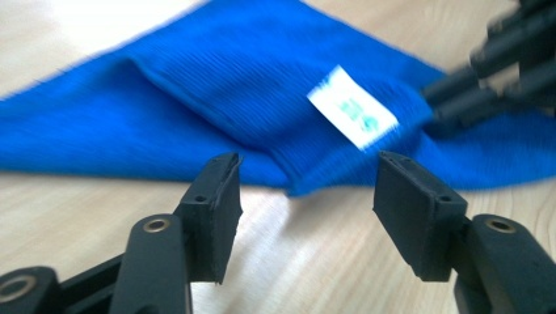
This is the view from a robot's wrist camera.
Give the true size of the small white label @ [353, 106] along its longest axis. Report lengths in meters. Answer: 0.048
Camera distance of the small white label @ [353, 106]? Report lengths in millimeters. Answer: 161
